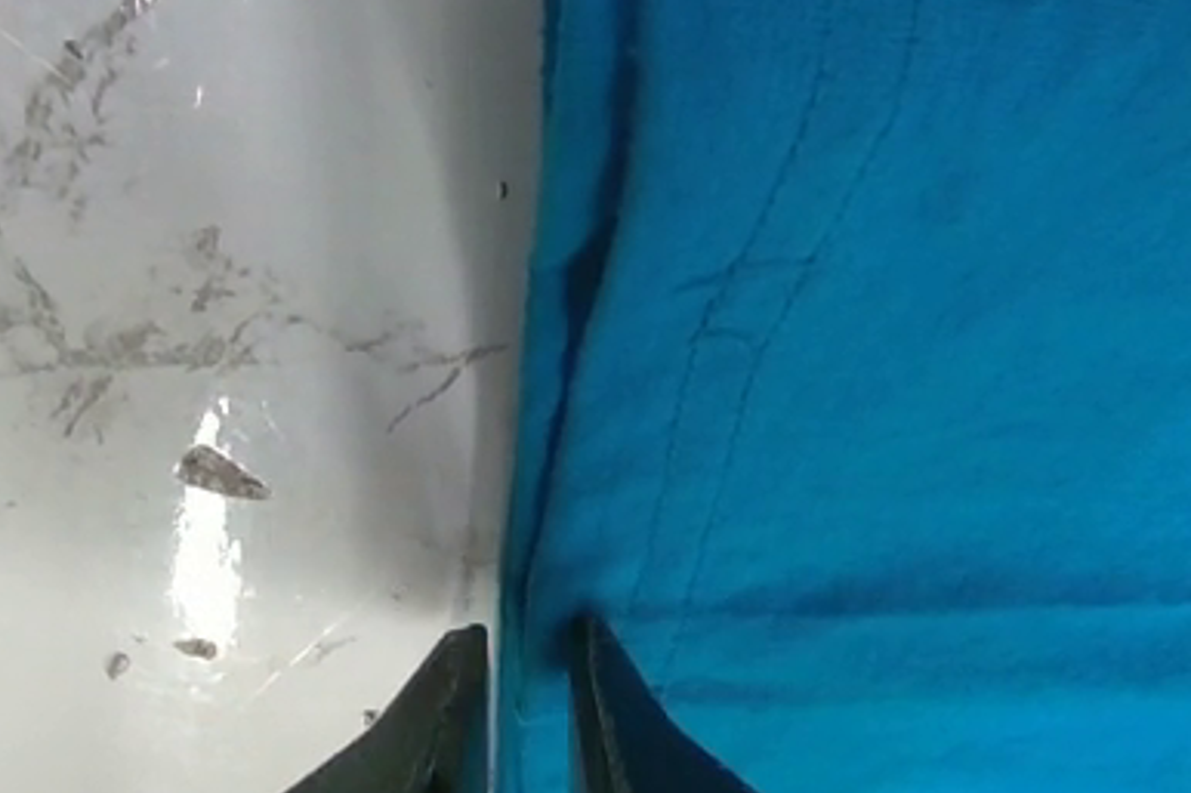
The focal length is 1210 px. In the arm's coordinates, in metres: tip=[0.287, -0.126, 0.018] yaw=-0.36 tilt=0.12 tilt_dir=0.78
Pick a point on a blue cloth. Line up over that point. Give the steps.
Blue cloth: at (1016, 415)
Where the gripper would land: (521, 635)
Error right in the picture ≈ 0.055 m
Error up in the picture ≈ 0.032 m
Picture right, in the arm's axes = (cos(yaw), sin(yaw)) = (cos(-0.36), sin(-0.36)) = (0.936, -0.352)
Picture up, in the arm's axes = (-sin(yaw), cos(yaw)) = (0.352, 0.936)
Move = error right · picture right + error up · picture up = 0.055 · (0.936, -0.352) + 0.032 · (0.352, 0.936) = (0.063, 0.011) m
Target = tip + move = (0.287, -0.126) + (0.063, 0.011) = (0.350, -0.115) m
Length of the move = √(0.063² + 0.011²) = 0.064 m
Lined up to begin with (within 0.02 m)? 0.064 ≥ 0.02, so no
